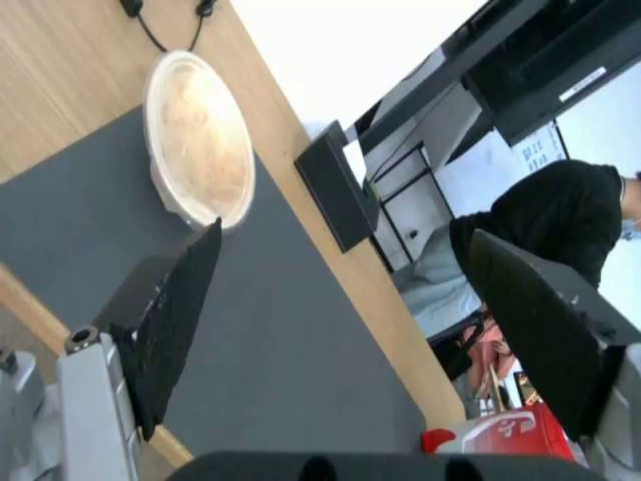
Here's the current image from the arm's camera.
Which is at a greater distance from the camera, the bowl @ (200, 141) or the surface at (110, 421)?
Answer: the bowl @ (200, 141)
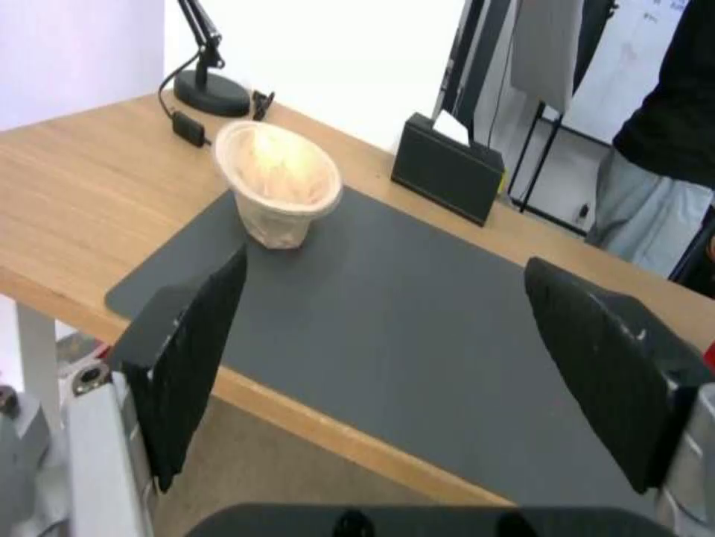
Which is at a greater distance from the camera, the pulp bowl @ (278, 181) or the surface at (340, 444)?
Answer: the pulp bowl @ (278, 181)
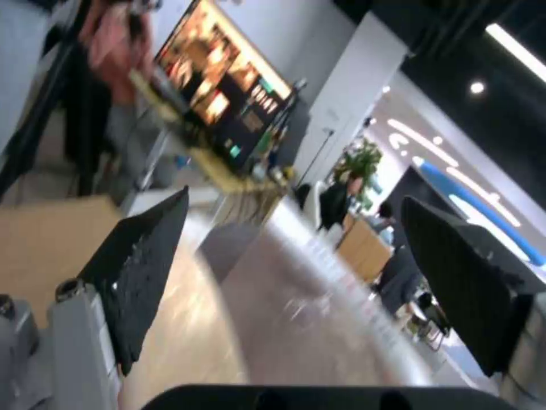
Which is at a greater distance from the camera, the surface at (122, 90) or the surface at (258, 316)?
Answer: the surface at (122, 90)
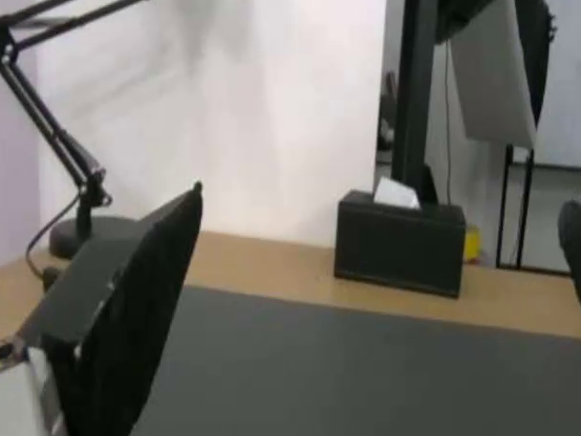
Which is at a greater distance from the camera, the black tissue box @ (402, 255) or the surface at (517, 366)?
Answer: the black tissue box @ (402, 255)
